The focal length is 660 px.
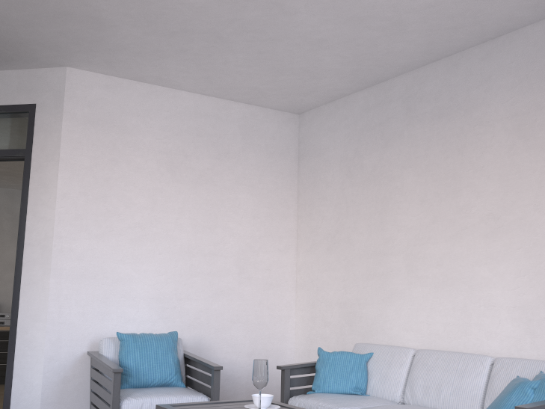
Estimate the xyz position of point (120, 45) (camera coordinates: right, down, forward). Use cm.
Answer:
(-112, -117, 486)

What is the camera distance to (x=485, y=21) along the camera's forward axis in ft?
14.1

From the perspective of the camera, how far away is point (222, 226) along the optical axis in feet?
19.5

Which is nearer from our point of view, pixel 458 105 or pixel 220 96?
pixel 458 105

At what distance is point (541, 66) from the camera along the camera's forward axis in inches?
167

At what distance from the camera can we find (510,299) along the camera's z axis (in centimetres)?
428

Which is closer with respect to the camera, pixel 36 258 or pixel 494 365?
pixel 494 365

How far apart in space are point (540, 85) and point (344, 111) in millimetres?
2017

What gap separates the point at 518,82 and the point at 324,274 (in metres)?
2.42

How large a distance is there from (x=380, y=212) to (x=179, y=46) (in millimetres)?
2061

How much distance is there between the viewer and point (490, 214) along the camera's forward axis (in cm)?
447

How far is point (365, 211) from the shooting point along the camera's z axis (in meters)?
5.56

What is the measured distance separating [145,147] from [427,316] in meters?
2.68

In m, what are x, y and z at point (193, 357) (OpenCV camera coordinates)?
(-0.61, 1.18, 5.14)

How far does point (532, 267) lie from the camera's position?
416 centimetres

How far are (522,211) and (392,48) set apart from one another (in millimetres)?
1494

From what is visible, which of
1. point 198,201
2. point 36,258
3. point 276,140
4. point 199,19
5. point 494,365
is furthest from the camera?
point 276,140

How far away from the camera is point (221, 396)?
5.77 metres

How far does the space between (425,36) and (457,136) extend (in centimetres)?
76

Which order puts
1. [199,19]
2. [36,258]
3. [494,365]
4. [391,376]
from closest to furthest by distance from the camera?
[494,365] < [199,19] < [391,376] < [36,258]

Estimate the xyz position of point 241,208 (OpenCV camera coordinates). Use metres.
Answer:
(-0.28, 0.04, 6.08)

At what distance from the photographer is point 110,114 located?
217 inches

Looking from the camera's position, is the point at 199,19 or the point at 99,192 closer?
the point at 199,19
